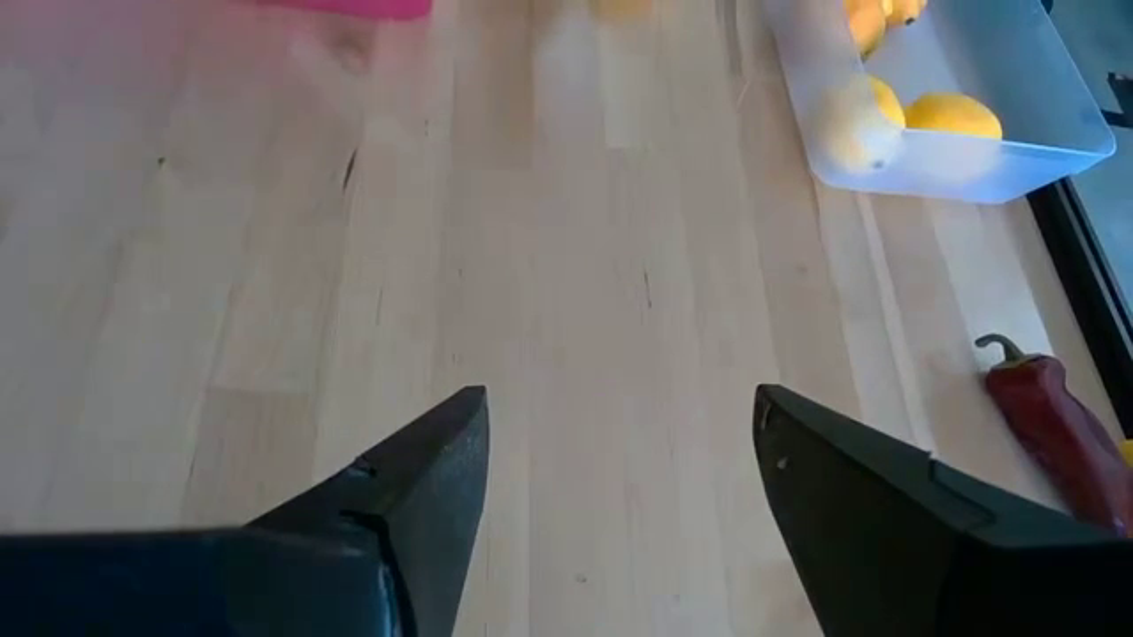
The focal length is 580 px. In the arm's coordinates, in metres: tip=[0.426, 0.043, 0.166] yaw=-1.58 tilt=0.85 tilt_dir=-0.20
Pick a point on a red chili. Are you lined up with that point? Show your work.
Red chili: at (1055, 427)
Where the gripper would land if lowered straight down: (508, 524)
Error right in the image ≈ 0.298 m
Error up in the image ≈ 0.057 m
Image right, in the arm's axes = (cos(yaw), sin(yaw)) = (cos(-1.58), sin(-1.58)) = (-0.009, -1.000)
Image up, in the arm's axes = (-sin(yaw), cos(yaw)) = (1.000, -0.009)
Move = error right × image right + error up × image up = 0.298 × (-0.009, -1.000) + 0.057 × (1.000, -0.009) = (0.054, -0.299) m
New position = tip + move = (0.426, 0.043) + (0.054, -0.299) = (0.480, -0.256) m
Length of the move = √(0.054² + (-0.299)²) = 0.304 m
Lined up (within 0.02 m)? 0.304 ≥ 0.02, so no
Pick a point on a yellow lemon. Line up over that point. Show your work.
Yellow lemon: at (946, 112)
Where the gripper would land if lowered straight down: (508, 524)
Error right in the image ≈ 0.269 m
Error up in the image ≈ 0.256 m
Image right, in the arm's axes = (cos(yaw), sin(yaw)) = (cos(-1.58), sin(-1.58)) = (-0.009, -1.000)
Image up, in the arm's axes = (-sin(yaw), cos(yaw)) = (1.000, -0.009)
Move = error right × image right + error up × image up = 0.269 × (-0.009, -1.000) + 0.256 × (1.000, -0.009) = (0.254, -0.271) m
New position = tip + move = (0.426, 0.043) + (0.254, -0.271) = (0.680, -0.228) m
Length of the move = √(0.254² + (-0.271)²) = 0.371 m
Lined up already (within 0.02 m)? 0.371 ≥ 0.02, so no
